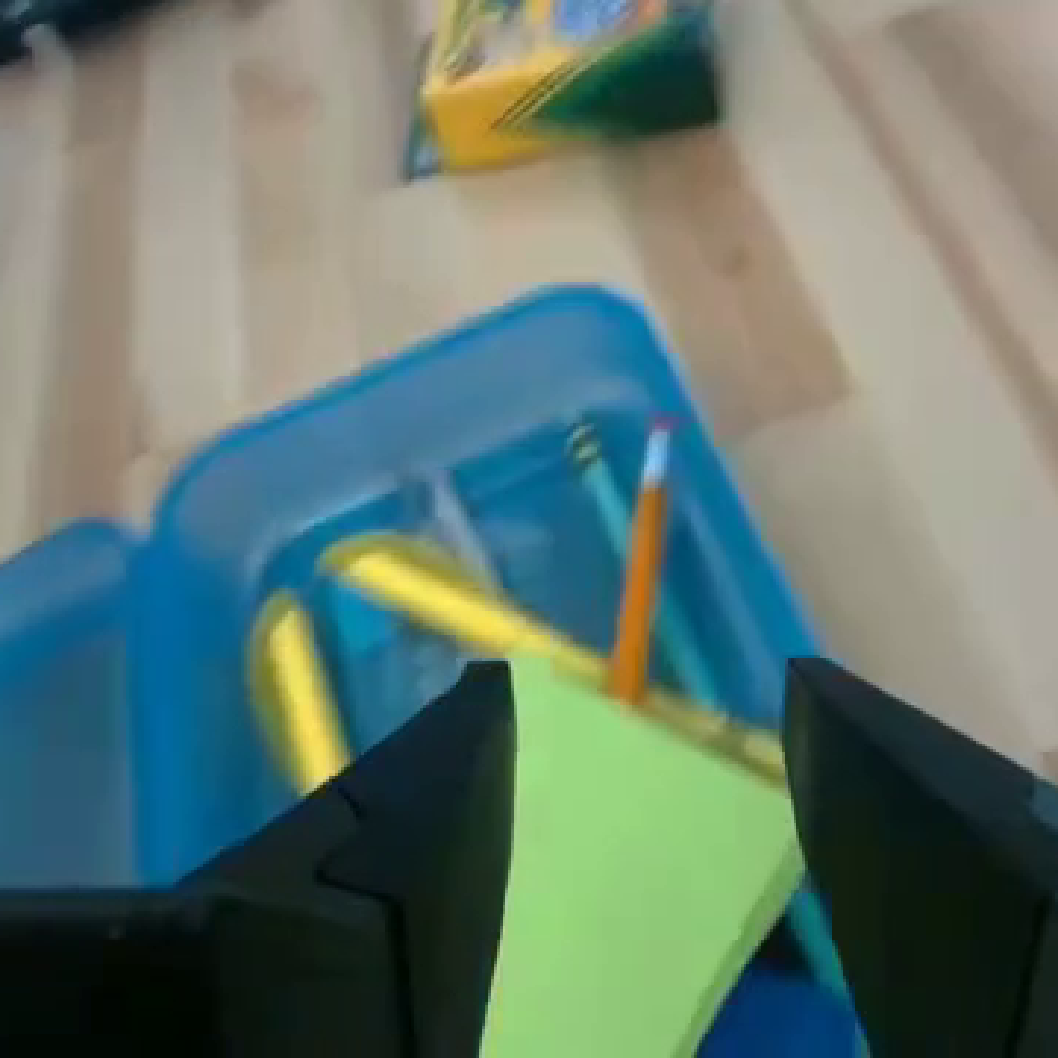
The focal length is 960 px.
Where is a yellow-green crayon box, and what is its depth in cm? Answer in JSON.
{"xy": [553, 72], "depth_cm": 30.4}
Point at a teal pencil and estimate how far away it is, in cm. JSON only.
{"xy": [677, 636], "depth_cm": 22.6}
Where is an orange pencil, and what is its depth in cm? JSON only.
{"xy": [650, 501], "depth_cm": 22.4}
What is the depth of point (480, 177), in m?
0.333
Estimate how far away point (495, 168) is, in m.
0.333
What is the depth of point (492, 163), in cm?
33.0
